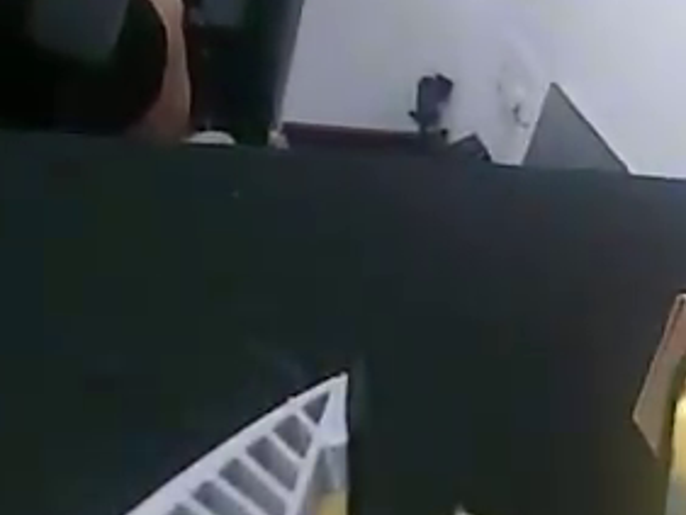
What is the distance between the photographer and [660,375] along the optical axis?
0.363 metres

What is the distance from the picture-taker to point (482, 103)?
208.3 cm

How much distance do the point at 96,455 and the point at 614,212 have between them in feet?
0.942

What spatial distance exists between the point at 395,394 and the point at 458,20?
1.848 m

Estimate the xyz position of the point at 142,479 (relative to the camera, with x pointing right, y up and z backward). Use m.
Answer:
(-0.056, -0.063, -0.324)

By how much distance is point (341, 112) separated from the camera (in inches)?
90.56

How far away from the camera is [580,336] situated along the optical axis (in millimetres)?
427

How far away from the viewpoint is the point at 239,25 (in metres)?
2.216

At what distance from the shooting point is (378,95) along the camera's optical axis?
226.5 centimetres

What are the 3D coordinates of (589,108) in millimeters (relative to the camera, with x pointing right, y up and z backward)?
(367, 223, -1615)

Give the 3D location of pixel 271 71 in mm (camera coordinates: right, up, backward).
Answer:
(-142, 373, -2241)

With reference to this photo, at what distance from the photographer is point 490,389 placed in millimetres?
388

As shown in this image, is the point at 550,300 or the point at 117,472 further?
the point at 550,300

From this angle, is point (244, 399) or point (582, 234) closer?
point (244, 399)

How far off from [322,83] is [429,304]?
188.8cm

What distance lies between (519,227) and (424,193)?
4.6cm

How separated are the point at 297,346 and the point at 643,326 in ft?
0.480

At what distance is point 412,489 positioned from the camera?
341 mm

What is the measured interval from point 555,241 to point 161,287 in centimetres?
17.9

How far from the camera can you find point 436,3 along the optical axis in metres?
2.134
